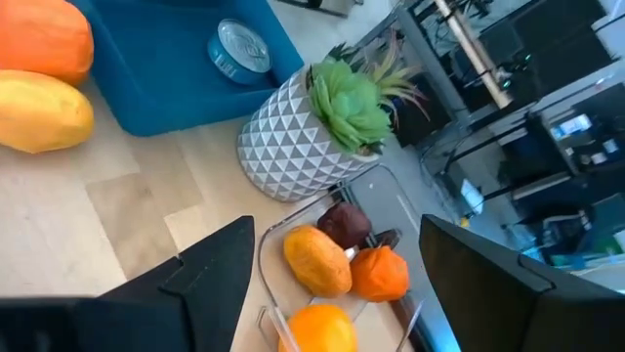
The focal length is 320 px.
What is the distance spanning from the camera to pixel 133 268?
25.7 cm

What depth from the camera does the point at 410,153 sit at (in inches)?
129.40

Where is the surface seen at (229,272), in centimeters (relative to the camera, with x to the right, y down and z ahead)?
(-2.1, 2.5, 8.0)

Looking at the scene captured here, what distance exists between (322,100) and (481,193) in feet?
14.227

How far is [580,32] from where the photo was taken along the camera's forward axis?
10.182 feet

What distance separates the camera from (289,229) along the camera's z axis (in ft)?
1.285

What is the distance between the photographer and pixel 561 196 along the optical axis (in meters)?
3.759

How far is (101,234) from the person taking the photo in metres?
0.251

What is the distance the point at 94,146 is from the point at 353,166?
0.802ft

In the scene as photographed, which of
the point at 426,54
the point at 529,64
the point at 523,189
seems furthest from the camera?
the point at 523,189

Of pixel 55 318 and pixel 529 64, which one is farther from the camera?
pixel 529 64

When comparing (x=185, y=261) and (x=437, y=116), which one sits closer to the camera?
(x=185, y=261)

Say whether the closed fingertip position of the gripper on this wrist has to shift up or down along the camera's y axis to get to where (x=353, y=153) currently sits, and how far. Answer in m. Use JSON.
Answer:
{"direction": "up", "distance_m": 0.040}

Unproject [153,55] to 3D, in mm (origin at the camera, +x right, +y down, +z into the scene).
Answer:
(-181, -137, 363)

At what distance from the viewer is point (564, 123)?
9.886 feet

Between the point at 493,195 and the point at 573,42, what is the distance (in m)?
1.805

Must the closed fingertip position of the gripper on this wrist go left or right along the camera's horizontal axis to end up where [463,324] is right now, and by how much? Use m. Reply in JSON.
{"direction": "right", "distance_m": 0.030}

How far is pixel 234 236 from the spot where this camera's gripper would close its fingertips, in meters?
0.038

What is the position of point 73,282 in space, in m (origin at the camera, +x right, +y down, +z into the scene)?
(-0.171, 0.078, 0.227)

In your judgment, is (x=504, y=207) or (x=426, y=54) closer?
(x=426, y=54)

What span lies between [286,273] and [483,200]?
4.246m

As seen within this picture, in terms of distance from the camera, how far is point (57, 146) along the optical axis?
238 mm

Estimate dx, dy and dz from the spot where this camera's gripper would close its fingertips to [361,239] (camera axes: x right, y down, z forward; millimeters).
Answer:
(52, 61, 280)

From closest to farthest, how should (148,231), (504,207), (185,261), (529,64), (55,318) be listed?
(55,318) < (185,261) < (148,231) < (529,64) < (504,207)

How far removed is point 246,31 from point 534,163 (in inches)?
166.18

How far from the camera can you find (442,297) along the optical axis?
0.302 feet

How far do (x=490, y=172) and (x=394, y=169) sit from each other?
1918mm
